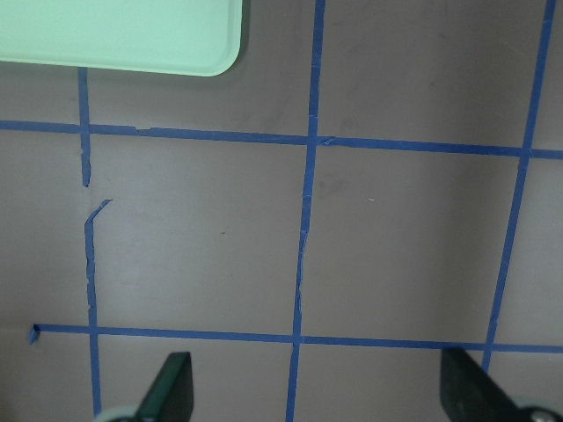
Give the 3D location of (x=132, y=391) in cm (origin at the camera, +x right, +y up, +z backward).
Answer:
(-18.6, -22.2, -50.4)

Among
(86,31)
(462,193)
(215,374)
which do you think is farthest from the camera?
(215,374)

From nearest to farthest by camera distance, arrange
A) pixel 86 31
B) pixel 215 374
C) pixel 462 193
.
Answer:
pixel 86 31 < pixel 462 193 < pixel 215 374

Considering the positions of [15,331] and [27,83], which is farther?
[15,331]

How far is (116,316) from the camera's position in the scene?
1.578 feet

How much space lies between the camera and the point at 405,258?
18.55 inches

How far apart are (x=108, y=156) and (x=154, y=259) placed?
0.410 feet

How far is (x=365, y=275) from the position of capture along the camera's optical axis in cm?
47.5

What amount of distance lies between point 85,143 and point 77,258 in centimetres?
13.1

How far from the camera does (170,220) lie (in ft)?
1.497

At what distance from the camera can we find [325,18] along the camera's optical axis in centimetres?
41.2

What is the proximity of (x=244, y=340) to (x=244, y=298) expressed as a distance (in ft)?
0.180

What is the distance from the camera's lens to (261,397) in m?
0.509

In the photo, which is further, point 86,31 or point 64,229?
point 64,229

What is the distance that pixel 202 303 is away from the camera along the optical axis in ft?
1.573

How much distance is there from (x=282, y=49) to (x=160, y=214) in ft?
0.721

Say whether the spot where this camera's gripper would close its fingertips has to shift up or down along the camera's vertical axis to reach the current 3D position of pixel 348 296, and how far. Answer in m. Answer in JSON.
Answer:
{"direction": "down", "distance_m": 0.042}

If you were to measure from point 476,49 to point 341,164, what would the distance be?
7.11 inches

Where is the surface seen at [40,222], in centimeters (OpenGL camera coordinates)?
(-27.1, -1.2, -45.5)

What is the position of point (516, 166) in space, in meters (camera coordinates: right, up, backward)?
(0.258, 0.051, -0.449)

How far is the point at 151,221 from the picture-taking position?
45.6 centimetres

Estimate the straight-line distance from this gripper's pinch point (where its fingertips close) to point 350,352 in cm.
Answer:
36.2

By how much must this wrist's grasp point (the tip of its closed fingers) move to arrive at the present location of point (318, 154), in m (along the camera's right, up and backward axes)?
(0.027, 0.121, -0.282)

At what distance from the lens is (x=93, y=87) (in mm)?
424

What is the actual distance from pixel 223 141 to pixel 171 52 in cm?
10.3

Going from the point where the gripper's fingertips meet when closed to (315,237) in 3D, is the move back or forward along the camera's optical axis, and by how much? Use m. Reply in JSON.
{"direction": "forward", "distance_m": 0.303}
